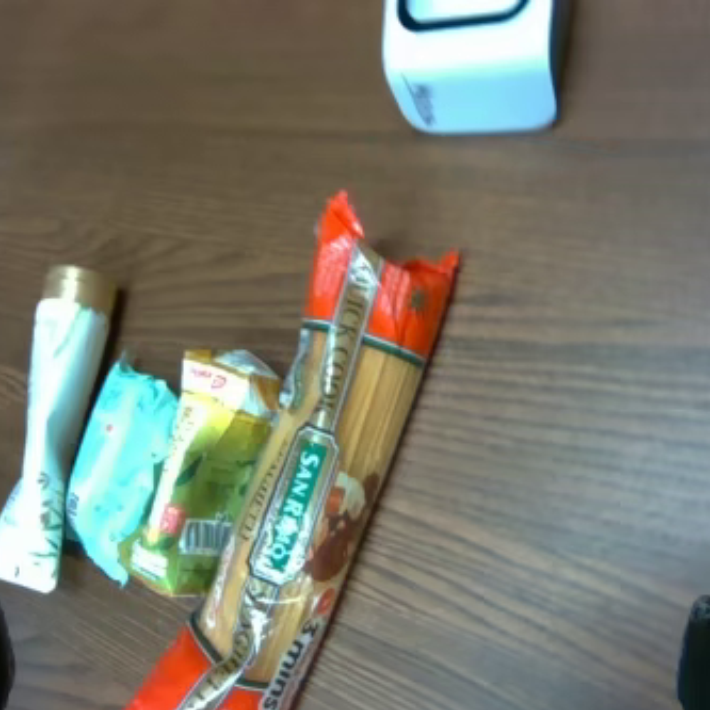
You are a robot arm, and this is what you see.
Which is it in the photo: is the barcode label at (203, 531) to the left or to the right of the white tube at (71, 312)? Right
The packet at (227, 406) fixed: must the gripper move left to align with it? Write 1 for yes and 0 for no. 1
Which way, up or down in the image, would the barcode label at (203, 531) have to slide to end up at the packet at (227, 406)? Up
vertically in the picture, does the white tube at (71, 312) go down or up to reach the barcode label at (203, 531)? Down
